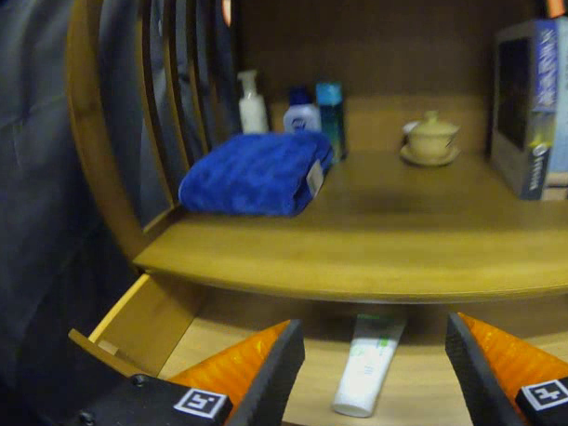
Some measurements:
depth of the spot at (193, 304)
The camera is 41.1 cm from the spot at (193, 304).
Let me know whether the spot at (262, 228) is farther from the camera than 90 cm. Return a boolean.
false
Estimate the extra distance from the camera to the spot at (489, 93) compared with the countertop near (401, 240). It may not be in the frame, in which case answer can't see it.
That's about 13.3 cm.
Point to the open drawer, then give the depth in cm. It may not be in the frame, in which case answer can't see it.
(142, 319), 32.1 cm
